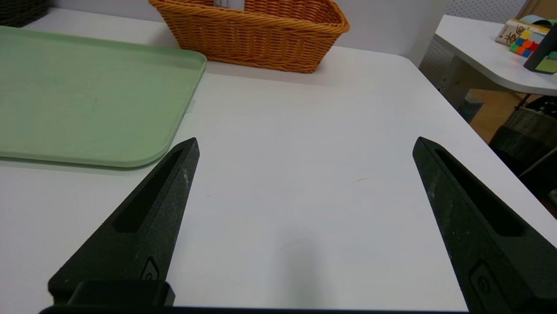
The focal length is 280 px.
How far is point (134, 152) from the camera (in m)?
0.277
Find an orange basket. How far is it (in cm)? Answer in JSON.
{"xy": [257, 34], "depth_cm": 41.3}
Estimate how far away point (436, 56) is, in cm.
105.8
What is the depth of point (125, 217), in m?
0.078
